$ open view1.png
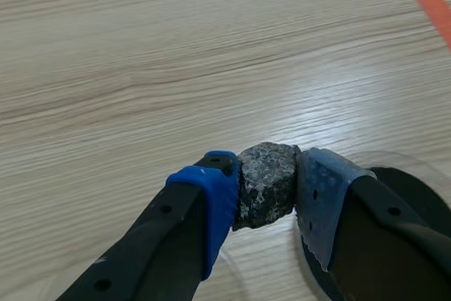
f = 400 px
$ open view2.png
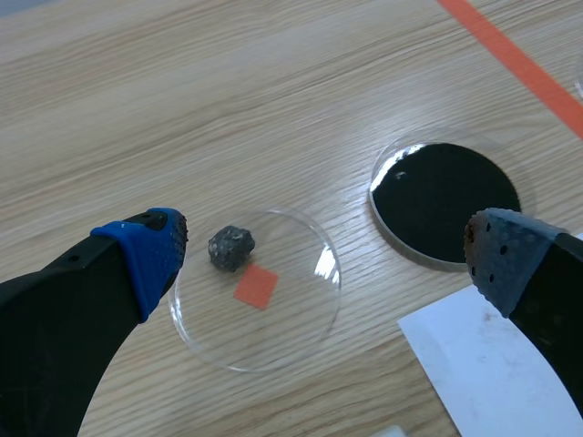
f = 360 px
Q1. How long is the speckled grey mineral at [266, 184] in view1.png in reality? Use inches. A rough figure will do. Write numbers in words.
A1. one inch

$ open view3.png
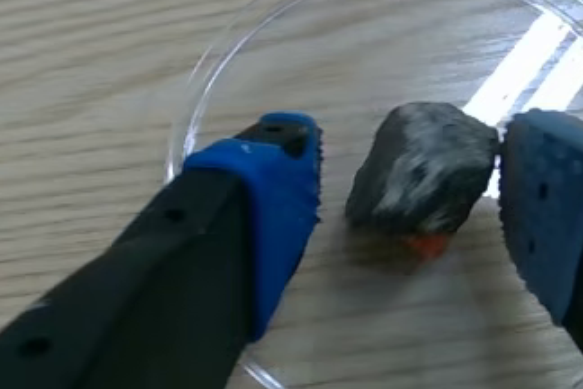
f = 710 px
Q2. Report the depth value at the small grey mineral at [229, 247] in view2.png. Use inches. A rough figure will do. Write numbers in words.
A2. seven inches

